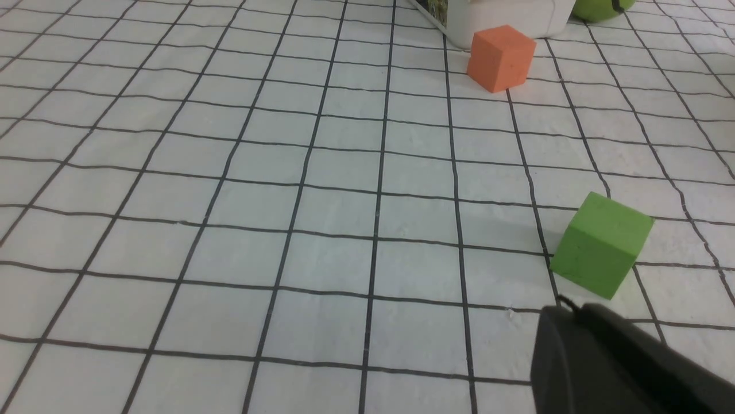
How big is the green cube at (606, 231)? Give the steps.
Real size ~ 4.9 cm
Edges: (580, 285), (621, 203)
Apparent size = sqrt((621 - 580)**2 + (285 - 203)**2) = 92 px
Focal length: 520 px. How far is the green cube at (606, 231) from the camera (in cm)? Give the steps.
Distance = focal length * real size / apparent size = 520 * 4.9 / 92 = 27.7 cm
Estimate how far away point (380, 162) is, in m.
0.349
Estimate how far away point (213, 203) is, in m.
0.308
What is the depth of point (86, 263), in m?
0.268
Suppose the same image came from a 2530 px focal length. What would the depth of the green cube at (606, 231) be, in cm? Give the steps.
Distance = focal length * real size / apparent size = 2530 * 4.9 / 92 = 134.8 cm
